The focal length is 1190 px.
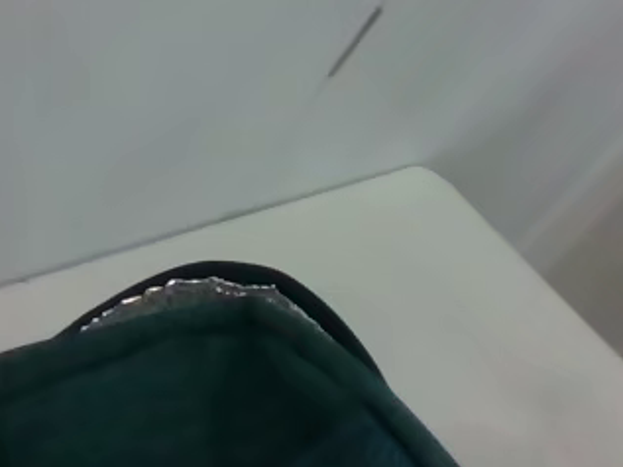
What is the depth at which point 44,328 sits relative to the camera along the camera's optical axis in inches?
20.12

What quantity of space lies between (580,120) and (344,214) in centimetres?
43.2

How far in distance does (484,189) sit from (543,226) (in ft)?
1.383

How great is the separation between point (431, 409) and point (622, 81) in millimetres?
534

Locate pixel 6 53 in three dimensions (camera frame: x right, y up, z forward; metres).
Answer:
(-0.098, 0.058, 0.380)

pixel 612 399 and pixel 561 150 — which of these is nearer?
pixel 612 399

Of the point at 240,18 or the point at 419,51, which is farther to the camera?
the point at 419,51

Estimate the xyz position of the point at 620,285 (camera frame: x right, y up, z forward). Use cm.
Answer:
(46.6, -7.9, 184.9)

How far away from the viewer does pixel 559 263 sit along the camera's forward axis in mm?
1885

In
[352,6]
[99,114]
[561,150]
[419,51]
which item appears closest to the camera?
[99,114]

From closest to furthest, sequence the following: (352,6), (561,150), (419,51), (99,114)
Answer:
(99,114) < (352,6) < (419,51) < (561,150)

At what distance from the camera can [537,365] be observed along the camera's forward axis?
0.730 metres

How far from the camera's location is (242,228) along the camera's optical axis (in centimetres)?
64.8

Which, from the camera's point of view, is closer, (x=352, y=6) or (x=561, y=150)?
(x=352, y=6)

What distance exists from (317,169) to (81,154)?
23.5cm

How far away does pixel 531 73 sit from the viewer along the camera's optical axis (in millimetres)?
839

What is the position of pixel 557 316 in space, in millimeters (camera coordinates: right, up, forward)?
(158, -54, 786)

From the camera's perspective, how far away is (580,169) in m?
1.298

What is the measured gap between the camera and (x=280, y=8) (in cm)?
49.2

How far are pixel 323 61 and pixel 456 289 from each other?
8.82 inches

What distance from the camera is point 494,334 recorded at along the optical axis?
727mm

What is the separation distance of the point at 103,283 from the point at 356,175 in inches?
9.50

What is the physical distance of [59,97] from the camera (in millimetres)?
423
